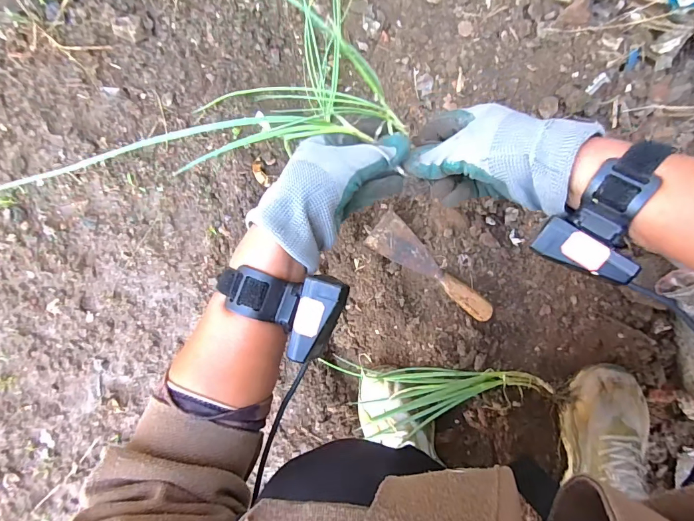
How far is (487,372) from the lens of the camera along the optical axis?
0.52 m

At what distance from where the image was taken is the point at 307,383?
1.977 ft

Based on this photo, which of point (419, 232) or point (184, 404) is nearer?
point (184, 404)

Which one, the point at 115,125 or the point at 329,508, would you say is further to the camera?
the point at 115,125

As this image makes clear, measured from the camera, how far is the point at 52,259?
2.102 feet

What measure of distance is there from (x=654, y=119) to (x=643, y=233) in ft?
1.05

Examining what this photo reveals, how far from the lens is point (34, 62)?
0.59 metres

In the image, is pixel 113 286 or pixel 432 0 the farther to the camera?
pixel 113 286

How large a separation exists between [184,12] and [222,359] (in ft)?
1.80

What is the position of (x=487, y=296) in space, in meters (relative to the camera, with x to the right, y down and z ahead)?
(0.195, 0.050, 0.542)

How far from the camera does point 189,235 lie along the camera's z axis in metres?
0.62

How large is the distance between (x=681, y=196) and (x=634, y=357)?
36.1 cm

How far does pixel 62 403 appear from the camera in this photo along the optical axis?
68.0 cm

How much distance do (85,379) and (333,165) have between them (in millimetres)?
627

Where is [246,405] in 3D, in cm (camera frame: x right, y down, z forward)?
(-7.7, 11.0, 29.7)

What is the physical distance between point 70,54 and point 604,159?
71.8cm

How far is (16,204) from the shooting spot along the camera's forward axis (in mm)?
632

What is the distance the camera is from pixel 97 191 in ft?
2.05

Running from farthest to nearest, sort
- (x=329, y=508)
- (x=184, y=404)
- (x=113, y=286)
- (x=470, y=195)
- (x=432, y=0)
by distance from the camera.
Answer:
(x=113, y=286) > (x=432, y=0) > (x=470, y=195) > (x=184, y=404) > (x=329, y=508)

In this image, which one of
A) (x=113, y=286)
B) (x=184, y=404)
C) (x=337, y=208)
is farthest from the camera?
(x=113, y=286)

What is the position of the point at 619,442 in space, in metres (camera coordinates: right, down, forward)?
(0.337, 0.224, 0.483)

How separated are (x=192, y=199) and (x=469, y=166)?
0.45 metres

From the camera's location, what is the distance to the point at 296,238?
11.84 inches
